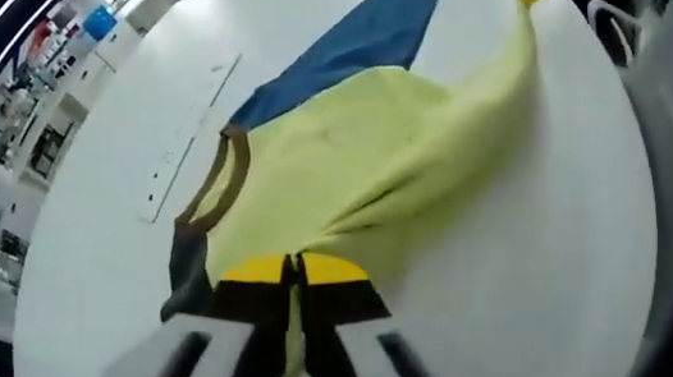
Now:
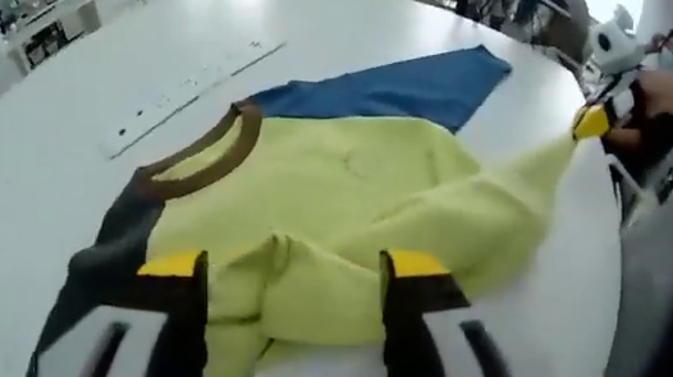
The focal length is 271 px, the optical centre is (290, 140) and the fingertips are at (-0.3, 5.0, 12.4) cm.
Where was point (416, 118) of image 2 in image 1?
[370, 68]
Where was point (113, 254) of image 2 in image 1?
[188, 292]
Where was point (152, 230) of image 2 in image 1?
[206, 259]
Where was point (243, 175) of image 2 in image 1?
[251, 186]
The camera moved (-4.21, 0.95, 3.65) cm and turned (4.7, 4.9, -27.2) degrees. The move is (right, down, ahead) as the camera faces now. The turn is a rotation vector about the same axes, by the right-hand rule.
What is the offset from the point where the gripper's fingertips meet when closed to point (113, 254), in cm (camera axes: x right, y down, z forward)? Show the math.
Match in image 1: (188, 292)
Lens distortion: too large to triangulate
Depth by eye: about 15.7 cm
Right of the camera: about -13.3 cm
Down from the camera: about 8.6 cm
Offset = (right, down, depth) - fingertips = (-13.3, 8.6, 15.7) - (-0.3, 5.0, 12.4) = (-13.0, 3.6, 3.3) cm
Is that point where the fingertips would close? no
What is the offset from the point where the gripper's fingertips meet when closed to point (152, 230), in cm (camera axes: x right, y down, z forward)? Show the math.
Match in image 1: (206, 259)
Lens distortion: large, but it mostly cancels out here
Corrected for the turn = (206, 259) rotated by (-4.7, -4.9, 27.2) degrees = (123, 229)
Disparity in x = 123 - 152 = -29 px
Pixels from centre = 123 - 290 = -167 px
Depth = (focal length * move right - pixels from centre * move ahead) / disparity = (271 * (-4.21) - (-167) * 3.65) / (-29) = (-1140.91 - (-609.55)) / (-29) = -531.36 / (-29) = 18.3 cm
Right of the camera: about -10.8 cm
Down from the camera: about 7.0 cm
Offset = (right, down, depth) - fingertips = (-10.8, 7.0, 18.3) - (-0.3, 5.0, 12.4) = (-10.5, 2.0, 5.9) cm
Is that point where the fingertips would close? no
